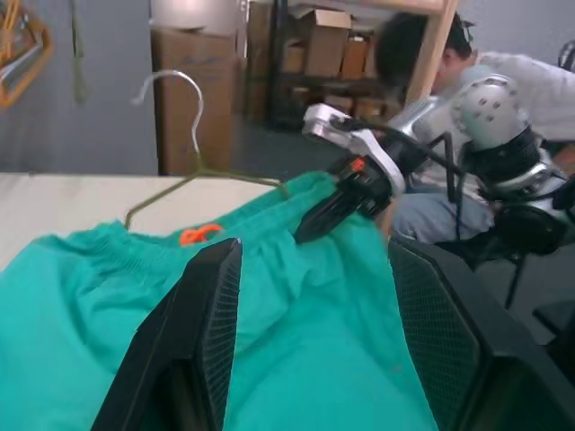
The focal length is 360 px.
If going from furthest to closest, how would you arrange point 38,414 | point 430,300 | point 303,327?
point 303,327
point 38,414
point 430,300

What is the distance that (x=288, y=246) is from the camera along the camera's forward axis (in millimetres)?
325

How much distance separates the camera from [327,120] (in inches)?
12.63

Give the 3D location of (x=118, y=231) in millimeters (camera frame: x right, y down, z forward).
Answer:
(-169, 14, 353)

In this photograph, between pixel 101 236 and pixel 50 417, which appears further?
pixel 101 236

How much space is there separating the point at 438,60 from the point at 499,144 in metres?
0.34

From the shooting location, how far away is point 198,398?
0.06 m

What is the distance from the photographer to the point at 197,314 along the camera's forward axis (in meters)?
0.07

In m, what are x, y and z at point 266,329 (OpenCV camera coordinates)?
(-0.018, 0.096, 0.302)

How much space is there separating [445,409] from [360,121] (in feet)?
0.94

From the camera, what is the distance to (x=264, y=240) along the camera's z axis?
0.33 m

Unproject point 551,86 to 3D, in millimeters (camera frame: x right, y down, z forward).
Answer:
(700, -348, 927)

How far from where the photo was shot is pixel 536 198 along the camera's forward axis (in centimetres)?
34.1

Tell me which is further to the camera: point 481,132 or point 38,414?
point 481,132

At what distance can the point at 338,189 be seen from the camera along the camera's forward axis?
13.01 inches

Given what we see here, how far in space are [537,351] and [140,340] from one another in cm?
6.9

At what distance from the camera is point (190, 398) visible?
0.06m

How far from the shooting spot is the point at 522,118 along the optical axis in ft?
1.03

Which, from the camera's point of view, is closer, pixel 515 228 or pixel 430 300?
pixel 430 300

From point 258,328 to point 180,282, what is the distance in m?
0.23

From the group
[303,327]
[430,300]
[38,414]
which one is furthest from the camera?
[303,327]

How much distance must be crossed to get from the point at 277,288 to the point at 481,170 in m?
0.23
